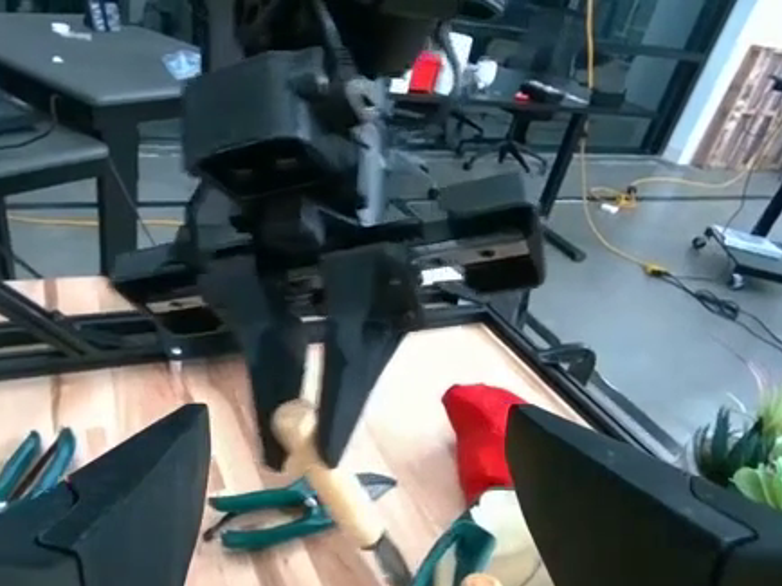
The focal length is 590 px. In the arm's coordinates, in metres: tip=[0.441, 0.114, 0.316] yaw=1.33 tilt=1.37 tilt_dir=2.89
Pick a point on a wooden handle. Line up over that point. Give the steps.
Wooden handle: at (348, 503)
Spot straight below the gripper: below the picture
Error right in the picture: about 0.012 m
Error up in the picture: about 0.076 m
Picture right, in the arm's axes = (cos(yaw), sin(yaw)) = (cos(1.33), sin(1.33)) = (0.238, 0.971)
Picture up, in the arm's axes = (-sin(yaw), cos(yaw)) = (-0.971, 0.238)
Move = error right * picture right + error up * picture up = 0.012 * (0.238, 0.971) + 0.076 * (-0.971, 0.238) = (-0.071, 0.030) m
Target = tip + move = (0.441, 0.114) + (-0.071, 0.030) = (0.370, 0.144) m
Length of the move = sqrt((-0.071)^2 + 0.030^2) = 0.077 m
Lined up before the move (within 0.02 m)? 0.077 >= 0.02, so no
